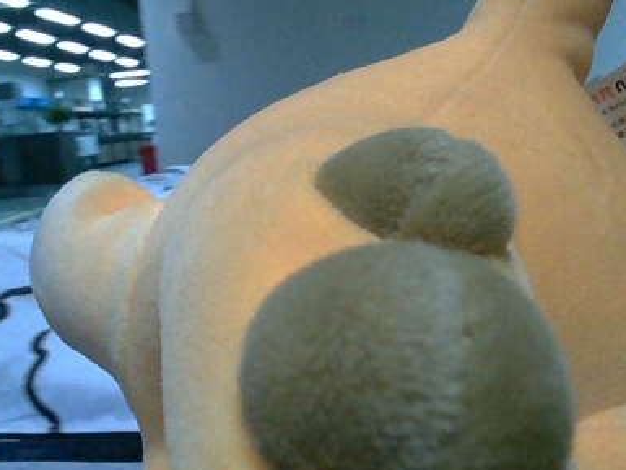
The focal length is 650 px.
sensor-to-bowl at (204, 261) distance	not in this picture
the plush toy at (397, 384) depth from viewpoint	2.2in
